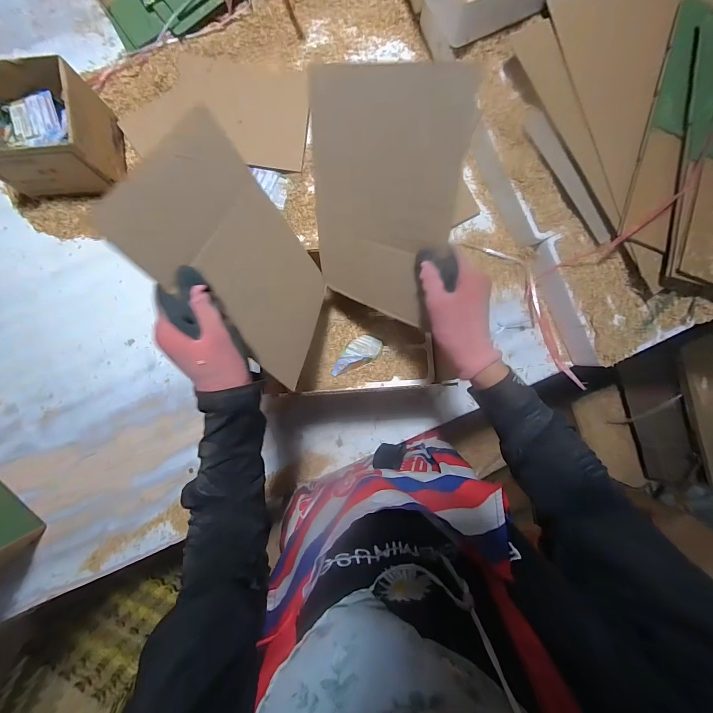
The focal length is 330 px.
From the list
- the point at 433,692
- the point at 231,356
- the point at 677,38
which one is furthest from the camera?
the point at 677,38

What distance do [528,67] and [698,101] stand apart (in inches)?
10.19

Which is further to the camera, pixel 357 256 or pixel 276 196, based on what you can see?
pixel 276 196

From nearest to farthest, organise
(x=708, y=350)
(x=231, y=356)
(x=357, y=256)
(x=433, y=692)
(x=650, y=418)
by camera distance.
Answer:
(x=433, y=692) < (x=231, y=356) < (x=357, y=256) < (x=708, y=350) < (x=650, y=418)

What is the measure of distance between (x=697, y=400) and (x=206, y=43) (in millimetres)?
1531

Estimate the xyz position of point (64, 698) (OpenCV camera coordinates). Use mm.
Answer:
(-652, 763, 739)

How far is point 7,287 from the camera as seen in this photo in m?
0.593

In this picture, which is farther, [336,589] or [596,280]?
[596,280]

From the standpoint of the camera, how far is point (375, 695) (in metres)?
0.136

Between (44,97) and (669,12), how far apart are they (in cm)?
99.7

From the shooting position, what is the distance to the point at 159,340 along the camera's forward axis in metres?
0.263

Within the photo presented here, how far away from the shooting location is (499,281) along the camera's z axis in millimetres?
625

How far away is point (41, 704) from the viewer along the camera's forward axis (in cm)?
75.1

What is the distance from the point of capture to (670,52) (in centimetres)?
52.2

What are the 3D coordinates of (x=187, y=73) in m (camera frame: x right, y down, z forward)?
(-0.303, -0.508, 0.594)

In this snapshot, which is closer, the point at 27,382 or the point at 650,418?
the point at 27,382

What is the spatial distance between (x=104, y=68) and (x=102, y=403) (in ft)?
1.979

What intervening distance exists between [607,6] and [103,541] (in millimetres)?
1201

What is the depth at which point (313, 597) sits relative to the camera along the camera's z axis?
23.1 cm

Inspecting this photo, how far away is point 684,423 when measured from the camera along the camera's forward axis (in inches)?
40.66

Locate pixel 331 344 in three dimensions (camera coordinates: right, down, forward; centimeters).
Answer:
(-3.9, -1.8, 52.2)

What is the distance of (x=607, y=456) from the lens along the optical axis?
3.960 ft

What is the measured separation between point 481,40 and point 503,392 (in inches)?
23.12
